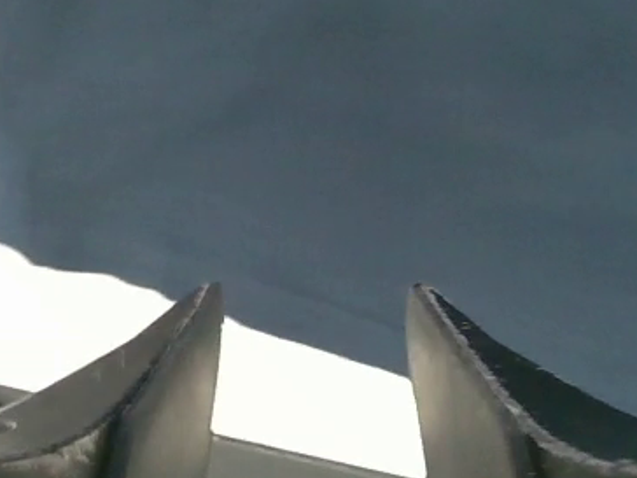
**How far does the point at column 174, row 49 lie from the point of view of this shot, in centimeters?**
Approx. 26.7 centimeters

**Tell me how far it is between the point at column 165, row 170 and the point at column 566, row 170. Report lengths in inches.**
Approx. 6.3 inches

